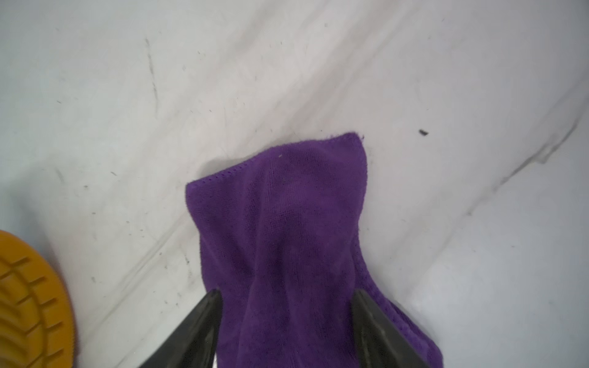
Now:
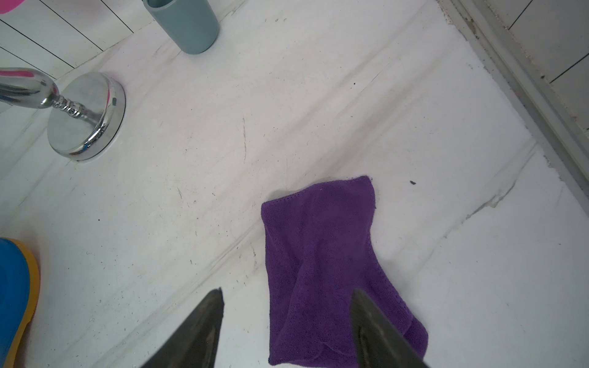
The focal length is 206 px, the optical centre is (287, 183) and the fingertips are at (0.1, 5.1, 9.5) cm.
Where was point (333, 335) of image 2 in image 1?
out of view
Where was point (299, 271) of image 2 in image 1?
[251, 291]
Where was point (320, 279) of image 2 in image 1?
[284, 301]
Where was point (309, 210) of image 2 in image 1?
[262, 191]
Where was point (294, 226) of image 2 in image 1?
[241, 218]
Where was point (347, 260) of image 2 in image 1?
[323, 268]
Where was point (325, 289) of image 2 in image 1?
[293, 313]
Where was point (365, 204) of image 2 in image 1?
[351, 179]
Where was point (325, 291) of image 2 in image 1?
[293, 316]
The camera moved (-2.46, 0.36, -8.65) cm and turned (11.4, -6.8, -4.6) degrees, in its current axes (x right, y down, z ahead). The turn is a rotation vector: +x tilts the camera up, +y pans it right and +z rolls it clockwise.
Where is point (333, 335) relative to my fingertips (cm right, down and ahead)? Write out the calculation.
In image 1: out of view, so can't triangulate
Estimated depth ≈ 17.7 cm
Right of the camera ≈ 4.0 cm
Down from the camera ≈ 12.2 cm
Offset = (right, down, depth) - fingertips = (4.0, 12.2, 17.7) - (0.1, 5.1, 9.5) = (3.9, 7.1, 8.2) cm
Between the fingers? no
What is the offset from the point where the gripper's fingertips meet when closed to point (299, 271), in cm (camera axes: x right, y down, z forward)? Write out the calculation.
In image 1: (251, 291)
Lens distortion: small
Corrected for the turn = (251, 291) rotated by (-11.4, 6.8, 4.6) degrees = (261, 345)
Shift in y = 345 - 271 = 74 px
Pixels from centre = 345 - 183 = 162 px
Depth = (focal length · move down - pixels from centre · move ahead) / shift = (206 · 0.36 - 162 · (-8.65)) / 74 = (74.16 - (-1401.3)) / 74 = 1475.46 / 74 = 19.9 cm
Right of the camera ≈ 1.2 cm
Down from the camera ≈ 7.9 cm
Offset = (right, down, depth) - fingertips = (1.2, 7.9, 19.9) - (0.1, 5.1, 9.5) = (1.1, 2.8, 10.4) cm
Between the fingers? no
